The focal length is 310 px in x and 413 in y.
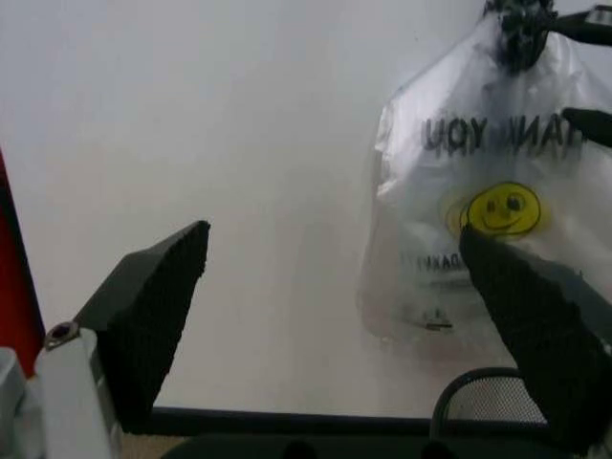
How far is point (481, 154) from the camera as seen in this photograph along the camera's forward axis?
42.5 centimetres

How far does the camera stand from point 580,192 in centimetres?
37.4

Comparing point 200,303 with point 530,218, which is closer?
point 530,218

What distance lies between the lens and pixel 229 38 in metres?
0.451

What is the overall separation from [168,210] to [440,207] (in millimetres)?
426

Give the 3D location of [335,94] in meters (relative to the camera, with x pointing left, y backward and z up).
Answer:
(-0.045, -0.460, 0.153)

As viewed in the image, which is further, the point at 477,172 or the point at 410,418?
the point at 410,418

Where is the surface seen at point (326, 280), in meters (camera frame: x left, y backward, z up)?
(-0.036, -0.523, -0.061)

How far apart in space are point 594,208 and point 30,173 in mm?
820

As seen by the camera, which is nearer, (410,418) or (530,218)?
(530,218)

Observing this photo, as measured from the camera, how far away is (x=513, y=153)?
1.410ft

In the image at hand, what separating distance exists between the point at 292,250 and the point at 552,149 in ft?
1.226

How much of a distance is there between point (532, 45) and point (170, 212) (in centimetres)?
54.9

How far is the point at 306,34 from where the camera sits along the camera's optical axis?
0.444m

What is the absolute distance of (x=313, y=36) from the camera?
44.4cm

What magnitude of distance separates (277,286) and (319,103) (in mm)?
234

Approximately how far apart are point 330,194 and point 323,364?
0.758ft

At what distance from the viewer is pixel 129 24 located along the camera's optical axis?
0.455 m

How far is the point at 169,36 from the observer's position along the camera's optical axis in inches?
17.94

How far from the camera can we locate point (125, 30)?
1.498ft

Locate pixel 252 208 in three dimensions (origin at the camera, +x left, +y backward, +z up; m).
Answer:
(0.084, -0.507, 0.028)
